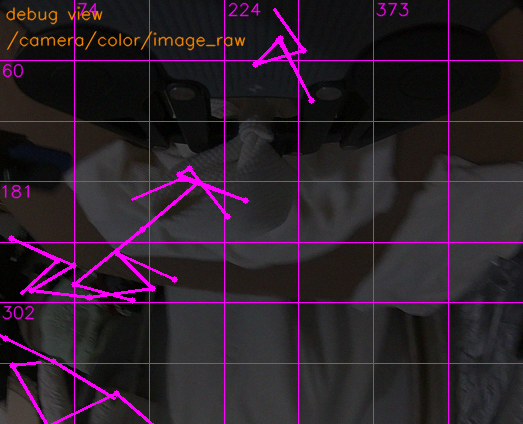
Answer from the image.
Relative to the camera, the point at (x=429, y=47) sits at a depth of 3.9 centimeters.
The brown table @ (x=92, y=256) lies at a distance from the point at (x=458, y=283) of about 97.6 centimeters.
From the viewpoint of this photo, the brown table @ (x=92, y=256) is 56.7 centimeters away.
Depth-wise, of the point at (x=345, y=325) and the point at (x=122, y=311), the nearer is the point at (x=345, y=325).
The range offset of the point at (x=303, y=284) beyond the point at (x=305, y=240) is 19.2 centimeters.
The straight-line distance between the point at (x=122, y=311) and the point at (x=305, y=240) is 98.0 centimeters.
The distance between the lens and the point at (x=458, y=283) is 47.7 centimeters.
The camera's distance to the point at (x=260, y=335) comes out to 73.7 centimeters.
